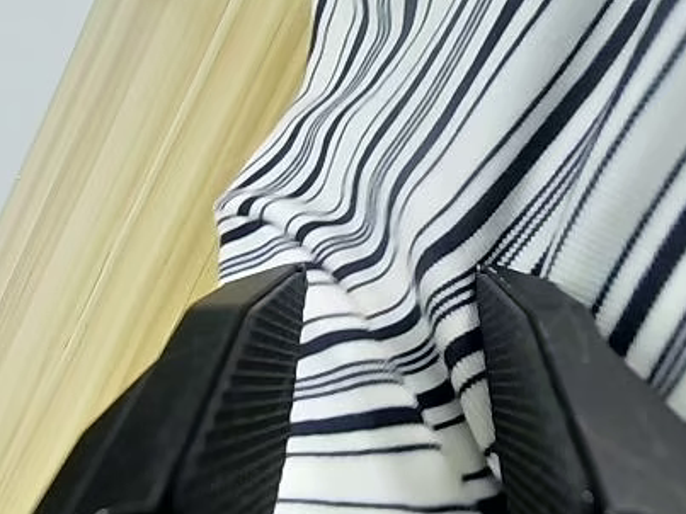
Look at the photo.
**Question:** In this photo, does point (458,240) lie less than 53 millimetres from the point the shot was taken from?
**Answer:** nope

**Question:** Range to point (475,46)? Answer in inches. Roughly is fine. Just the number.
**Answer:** 5

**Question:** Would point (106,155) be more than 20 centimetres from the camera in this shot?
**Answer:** yep

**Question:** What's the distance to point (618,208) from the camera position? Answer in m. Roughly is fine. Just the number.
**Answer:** 0.08

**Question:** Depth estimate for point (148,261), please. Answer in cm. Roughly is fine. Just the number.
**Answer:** 26

